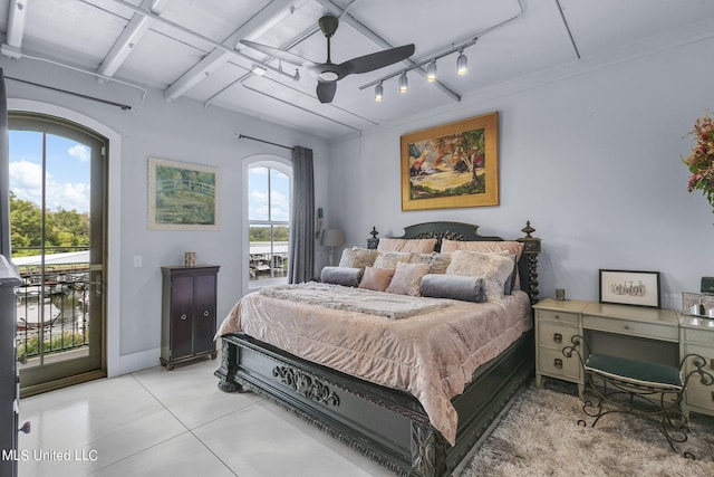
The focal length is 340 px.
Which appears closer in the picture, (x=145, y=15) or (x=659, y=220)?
(x=145, y=15)

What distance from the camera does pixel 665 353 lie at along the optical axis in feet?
9.59

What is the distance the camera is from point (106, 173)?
3.54 metres

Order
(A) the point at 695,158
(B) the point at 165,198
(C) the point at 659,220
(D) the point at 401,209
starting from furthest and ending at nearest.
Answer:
(D) the point at 401,209, (B) the point at 165,198, (C) the point at 659,220, (A) the point at 695,158

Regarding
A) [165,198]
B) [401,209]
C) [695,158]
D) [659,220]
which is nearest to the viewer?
[695,158]

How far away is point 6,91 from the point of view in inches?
114

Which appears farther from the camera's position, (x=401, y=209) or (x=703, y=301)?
(x=401, y=209)

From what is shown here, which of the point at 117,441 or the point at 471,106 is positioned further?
the point at 471,106

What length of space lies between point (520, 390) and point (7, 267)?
3.49 m

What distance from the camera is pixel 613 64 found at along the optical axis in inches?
125

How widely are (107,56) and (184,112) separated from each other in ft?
3.10

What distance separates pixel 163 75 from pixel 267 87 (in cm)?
104

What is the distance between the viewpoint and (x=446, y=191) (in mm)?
4332

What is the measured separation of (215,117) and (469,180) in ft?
10.7

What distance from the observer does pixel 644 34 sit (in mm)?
2871

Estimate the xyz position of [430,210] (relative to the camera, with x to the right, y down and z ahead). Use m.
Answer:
(0.96, -0.37, 4.52)

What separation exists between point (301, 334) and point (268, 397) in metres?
0.72

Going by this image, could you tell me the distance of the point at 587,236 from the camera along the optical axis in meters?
3.32

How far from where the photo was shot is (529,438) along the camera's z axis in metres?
2.35

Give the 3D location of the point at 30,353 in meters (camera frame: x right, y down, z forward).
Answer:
(-3.01, 1.06, 3.15)

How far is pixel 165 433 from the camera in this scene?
2439 millimetres

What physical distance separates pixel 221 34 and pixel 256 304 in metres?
2.29

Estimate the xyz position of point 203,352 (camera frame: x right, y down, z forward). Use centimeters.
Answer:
(-174, 129, 388)
